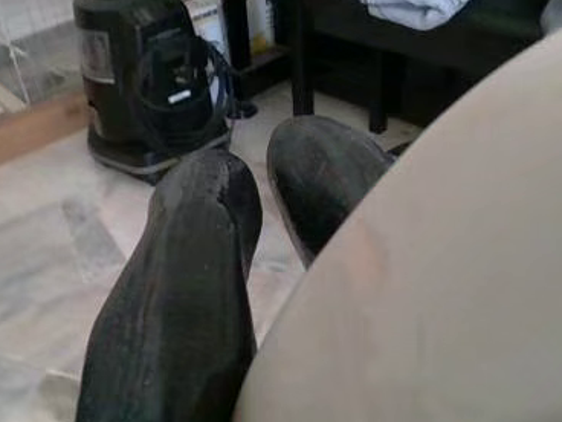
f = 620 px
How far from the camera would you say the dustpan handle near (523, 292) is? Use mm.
73

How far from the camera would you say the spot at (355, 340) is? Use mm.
88

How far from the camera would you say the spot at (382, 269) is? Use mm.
91

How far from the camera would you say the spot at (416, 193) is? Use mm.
94

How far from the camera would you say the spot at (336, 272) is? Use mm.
99

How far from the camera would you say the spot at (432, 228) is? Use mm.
88

